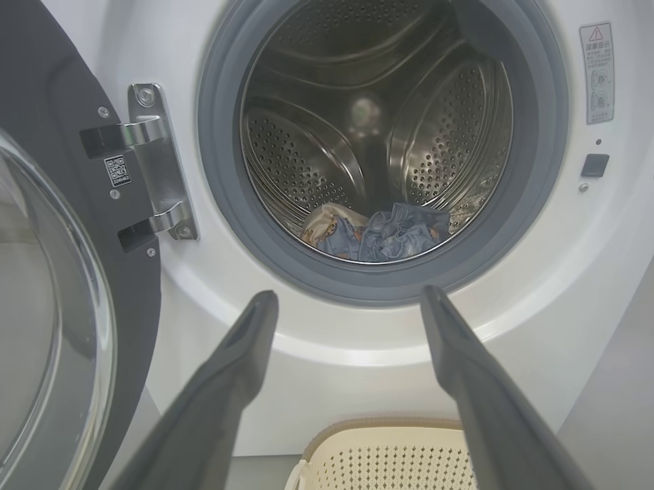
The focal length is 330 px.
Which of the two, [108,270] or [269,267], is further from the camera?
[269,267]

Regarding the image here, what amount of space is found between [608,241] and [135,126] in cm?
45.0

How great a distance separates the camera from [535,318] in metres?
0.357

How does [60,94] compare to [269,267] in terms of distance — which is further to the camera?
[269,267]

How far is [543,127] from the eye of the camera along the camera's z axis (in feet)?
0.915

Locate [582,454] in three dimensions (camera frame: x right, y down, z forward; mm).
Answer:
(415, 344, 472)

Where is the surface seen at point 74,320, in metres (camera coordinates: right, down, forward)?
(-0.152, 0.046, 0.208)

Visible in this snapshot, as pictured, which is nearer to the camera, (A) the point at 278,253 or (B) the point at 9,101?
(B) the point at 9,101

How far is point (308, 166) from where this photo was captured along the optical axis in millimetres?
675

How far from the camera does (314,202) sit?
0.694 meters

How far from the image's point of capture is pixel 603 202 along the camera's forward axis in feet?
0.999

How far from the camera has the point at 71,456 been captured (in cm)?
17.6

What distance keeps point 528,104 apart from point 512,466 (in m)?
0.321

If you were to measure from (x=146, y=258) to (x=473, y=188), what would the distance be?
0.551m

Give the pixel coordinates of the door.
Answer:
(5, 273)

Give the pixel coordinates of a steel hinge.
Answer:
[157, 170]

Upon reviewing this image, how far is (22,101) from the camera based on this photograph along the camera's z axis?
0.196m

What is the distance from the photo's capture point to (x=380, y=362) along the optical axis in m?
0.401

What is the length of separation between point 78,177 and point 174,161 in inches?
3.47

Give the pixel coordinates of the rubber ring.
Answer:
[248, 220]
